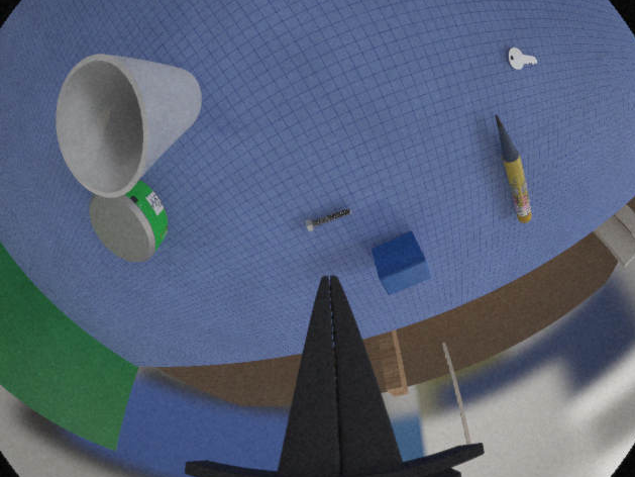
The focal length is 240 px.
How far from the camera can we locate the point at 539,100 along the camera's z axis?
11.6 centimetres

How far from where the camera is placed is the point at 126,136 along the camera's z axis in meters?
0.115

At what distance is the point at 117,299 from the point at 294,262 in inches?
13.25

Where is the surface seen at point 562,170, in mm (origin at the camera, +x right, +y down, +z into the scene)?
(276, -77, 153)

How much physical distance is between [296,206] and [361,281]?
0.114 metres

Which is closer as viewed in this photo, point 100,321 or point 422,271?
point 422,271

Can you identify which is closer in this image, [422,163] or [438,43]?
[438,43]

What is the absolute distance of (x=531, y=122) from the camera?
0.131 metres

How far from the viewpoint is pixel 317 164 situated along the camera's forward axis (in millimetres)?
168

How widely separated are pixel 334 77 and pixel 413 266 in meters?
0.152

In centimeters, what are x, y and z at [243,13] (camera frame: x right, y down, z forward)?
(-4.7, -14.4, 9.7)

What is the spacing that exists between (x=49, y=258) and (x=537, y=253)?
2.706ft

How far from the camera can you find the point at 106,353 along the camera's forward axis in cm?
47.7

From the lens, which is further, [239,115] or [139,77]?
[239,115]

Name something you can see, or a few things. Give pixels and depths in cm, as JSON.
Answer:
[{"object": "can", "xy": [130, 222], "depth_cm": 15.5}, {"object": "bolt", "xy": [326, 218], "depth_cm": 19.1}, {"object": "marker", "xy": [515, 175], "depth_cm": 14.9}, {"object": "block", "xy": [400, 263], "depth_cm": 18.8}, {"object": "key", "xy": [512, 61], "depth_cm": 10.0}, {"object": "cup", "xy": [117, 119], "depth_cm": 10.5}]

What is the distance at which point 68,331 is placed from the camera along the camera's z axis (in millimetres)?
378

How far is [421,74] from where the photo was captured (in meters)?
0.123

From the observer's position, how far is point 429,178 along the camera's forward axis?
174 millimetres
